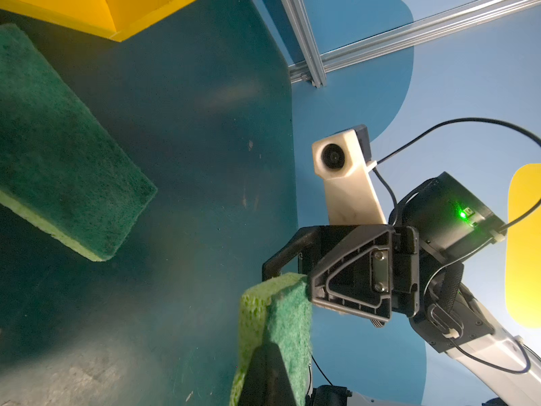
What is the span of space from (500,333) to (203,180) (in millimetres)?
368

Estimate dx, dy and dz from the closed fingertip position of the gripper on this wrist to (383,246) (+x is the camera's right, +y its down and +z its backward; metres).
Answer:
(0.082, -0.030, -0.071)

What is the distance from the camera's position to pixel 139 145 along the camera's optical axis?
0.208 metres

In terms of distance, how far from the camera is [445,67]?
0.622 metres

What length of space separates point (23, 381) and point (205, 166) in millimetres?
229

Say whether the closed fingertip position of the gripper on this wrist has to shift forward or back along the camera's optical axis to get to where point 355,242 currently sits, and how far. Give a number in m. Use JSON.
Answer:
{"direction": "forward", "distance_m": 0.067}

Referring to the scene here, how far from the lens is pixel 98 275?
16.4 cm

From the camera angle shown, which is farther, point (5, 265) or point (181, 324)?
point (181, 324)

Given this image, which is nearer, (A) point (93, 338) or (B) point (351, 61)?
(A) point (93, 338)

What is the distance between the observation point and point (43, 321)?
0.131m

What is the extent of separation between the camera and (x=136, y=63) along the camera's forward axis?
214mm

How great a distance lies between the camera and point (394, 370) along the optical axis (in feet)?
2.018

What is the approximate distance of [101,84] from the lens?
183 mm

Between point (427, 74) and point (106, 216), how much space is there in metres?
0.776

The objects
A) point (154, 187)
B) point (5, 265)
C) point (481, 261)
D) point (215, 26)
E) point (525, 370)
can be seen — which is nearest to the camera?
point (5, 265)

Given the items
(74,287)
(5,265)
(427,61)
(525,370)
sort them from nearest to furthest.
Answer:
(5,265)
(74,287)
(525,370)
(427,61)

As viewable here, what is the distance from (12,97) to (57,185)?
0.143ft

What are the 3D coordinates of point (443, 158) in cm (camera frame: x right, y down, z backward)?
(45.8, -10.6, -62.5)

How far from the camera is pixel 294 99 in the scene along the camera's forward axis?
743 mm

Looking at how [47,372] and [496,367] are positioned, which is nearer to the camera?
[47,372]

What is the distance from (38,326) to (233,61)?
0.385 metres

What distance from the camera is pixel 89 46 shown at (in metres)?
0.178

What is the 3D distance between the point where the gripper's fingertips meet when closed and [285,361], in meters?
0.018

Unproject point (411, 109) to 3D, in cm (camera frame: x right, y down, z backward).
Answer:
(38.0, -23.1, -64.7)

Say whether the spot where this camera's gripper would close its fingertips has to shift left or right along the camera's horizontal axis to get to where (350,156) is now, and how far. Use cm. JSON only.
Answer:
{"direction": "right", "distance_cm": 6.4}

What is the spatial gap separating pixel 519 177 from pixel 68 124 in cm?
84.7

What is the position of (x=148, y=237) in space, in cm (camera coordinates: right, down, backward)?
(-11.3, 3.1, -20.7)
